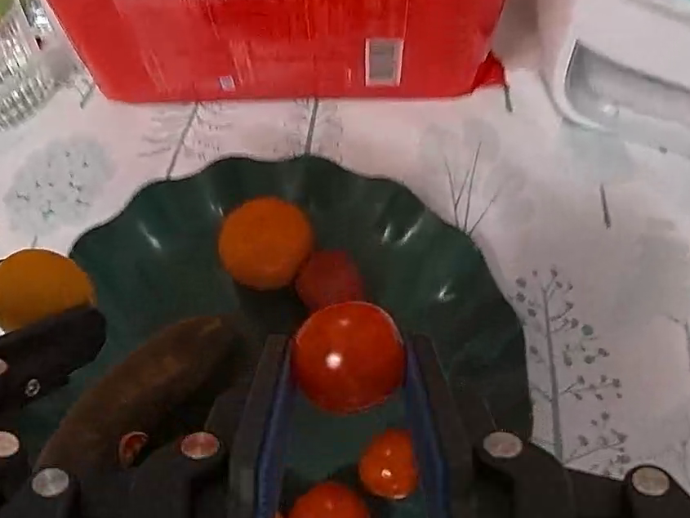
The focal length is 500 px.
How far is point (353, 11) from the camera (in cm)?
25.6
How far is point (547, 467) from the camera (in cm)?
6.6
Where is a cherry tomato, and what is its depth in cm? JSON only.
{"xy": [389, 471], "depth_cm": 18.0}
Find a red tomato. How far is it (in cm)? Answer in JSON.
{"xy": [348, 352], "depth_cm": 10.7}
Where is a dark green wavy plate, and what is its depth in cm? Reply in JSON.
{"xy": [153, 264], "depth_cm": 24.9}
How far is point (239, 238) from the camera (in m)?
0.23
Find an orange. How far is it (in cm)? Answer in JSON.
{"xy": [266, 238], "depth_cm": 22.7}
